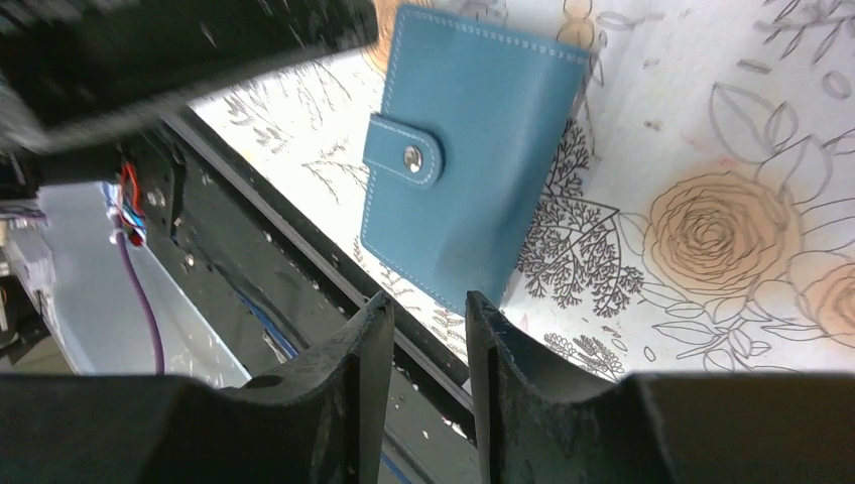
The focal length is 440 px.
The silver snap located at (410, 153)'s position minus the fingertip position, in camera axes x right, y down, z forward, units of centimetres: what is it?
-0.7, -5.4, 2.0
